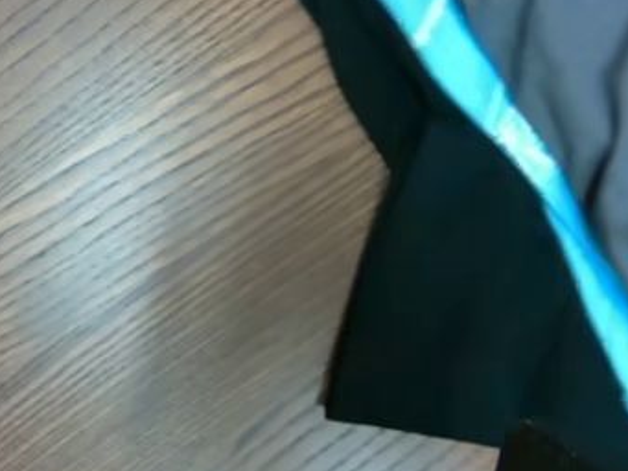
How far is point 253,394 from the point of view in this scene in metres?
0.31

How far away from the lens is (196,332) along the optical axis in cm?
29.9

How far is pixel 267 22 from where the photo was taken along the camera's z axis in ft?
0.97

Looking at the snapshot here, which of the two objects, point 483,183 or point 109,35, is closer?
point 109,35

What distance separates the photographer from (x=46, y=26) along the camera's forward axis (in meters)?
0.27

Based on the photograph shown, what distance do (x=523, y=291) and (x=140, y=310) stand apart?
0.19 metres

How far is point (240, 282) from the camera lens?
0.991 ft

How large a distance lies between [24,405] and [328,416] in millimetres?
156

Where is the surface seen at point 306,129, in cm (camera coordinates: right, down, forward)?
(-0.5, -5.3, 30.3)

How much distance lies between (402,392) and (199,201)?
144 millimetres

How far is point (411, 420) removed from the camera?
323mm

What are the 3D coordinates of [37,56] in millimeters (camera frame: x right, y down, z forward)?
(-135, -88, 274)

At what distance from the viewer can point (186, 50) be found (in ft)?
0.95

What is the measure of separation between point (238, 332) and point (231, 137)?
0.10 metres

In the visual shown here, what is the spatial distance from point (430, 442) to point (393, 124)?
168 millimetres

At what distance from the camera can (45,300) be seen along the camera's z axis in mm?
283

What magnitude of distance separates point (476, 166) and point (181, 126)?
0.15 m

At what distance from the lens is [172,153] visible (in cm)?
29.1

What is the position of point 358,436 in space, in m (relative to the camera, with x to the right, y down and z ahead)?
(0.022, 0.106, 0.321)

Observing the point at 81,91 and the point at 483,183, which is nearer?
the point at 81,91

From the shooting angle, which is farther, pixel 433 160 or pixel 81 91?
pixel 433 160
